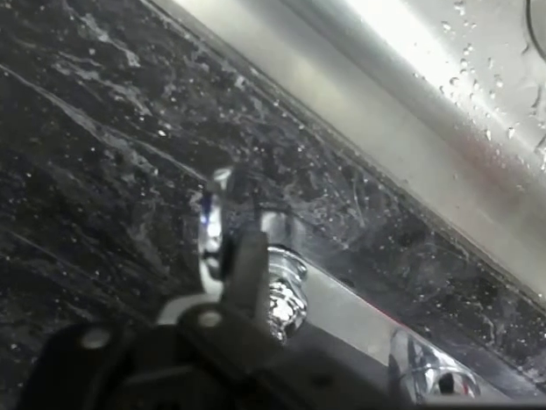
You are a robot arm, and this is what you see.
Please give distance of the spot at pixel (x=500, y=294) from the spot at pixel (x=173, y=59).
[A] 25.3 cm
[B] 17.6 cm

B

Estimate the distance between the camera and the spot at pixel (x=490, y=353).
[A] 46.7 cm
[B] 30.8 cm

B

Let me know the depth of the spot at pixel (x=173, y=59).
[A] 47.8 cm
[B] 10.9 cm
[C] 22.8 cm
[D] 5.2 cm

C

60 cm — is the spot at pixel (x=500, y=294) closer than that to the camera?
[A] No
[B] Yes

B

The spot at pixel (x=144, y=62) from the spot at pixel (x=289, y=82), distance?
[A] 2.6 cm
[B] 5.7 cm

B

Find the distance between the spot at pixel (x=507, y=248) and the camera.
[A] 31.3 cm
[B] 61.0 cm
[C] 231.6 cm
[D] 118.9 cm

A

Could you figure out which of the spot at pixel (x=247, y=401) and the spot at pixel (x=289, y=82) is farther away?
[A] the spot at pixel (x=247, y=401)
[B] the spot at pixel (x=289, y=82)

B

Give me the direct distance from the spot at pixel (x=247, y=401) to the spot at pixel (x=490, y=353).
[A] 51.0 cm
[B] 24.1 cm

B

